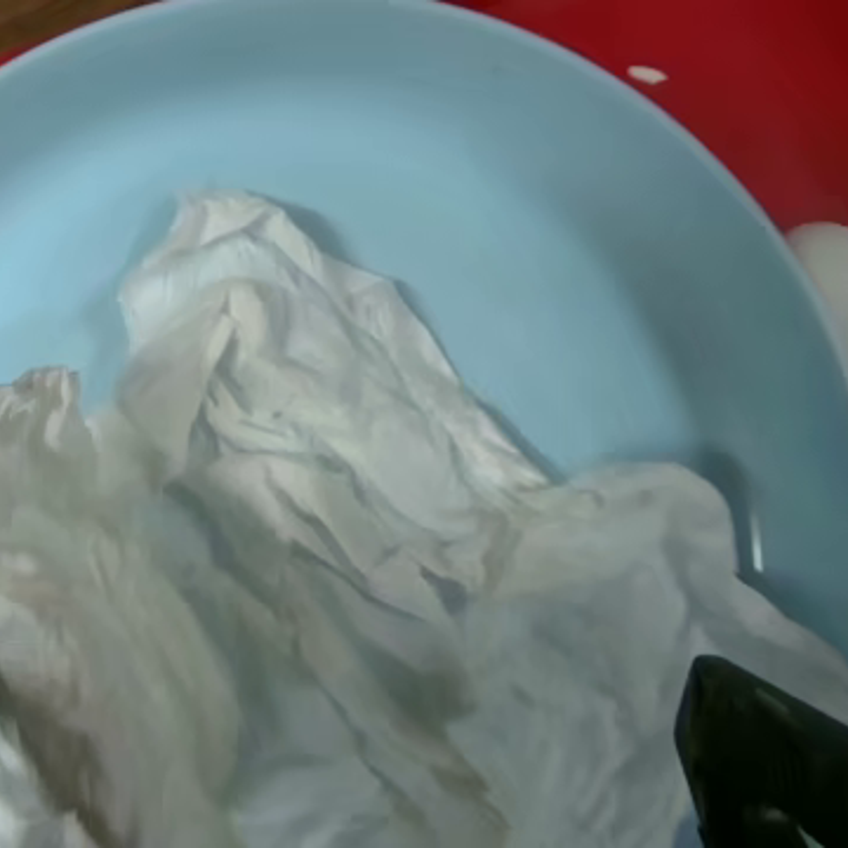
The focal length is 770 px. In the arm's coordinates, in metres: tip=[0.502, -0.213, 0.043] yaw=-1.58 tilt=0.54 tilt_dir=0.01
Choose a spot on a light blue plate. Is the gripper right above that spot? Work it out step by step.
Light blue plate: at (550, 213)
Spot straight below the gripper: (311, 638)
Error right in the picture ≈ 0.042 m
Error up in the picture ≈ 0.075 m
Picture right, in the arm's axes = (cos(yaw), sin(yaw)) = (cos(-1.58), sin(-1.58)) = (-0.009, -1.000)
Picture up, in the arm's axes = (-sin(yaw), cos(yaw)) = (1.000, -0.009)
Move = error right · picture right + error up · picture up = 0.042 · (-0.009, -1.000) + 0.075 · (1.000, -0.009) = (0.075, -0.043) m
New position = tip + move = (0.502, -0.213) + (0.075, -0.043) = (0.577, -0.256) m
Distance to move = √(0.075² + (-0.043)²) = 0.086 m
Lined up (within 0.02 m)? 0.086 ≥ 0.02, so no
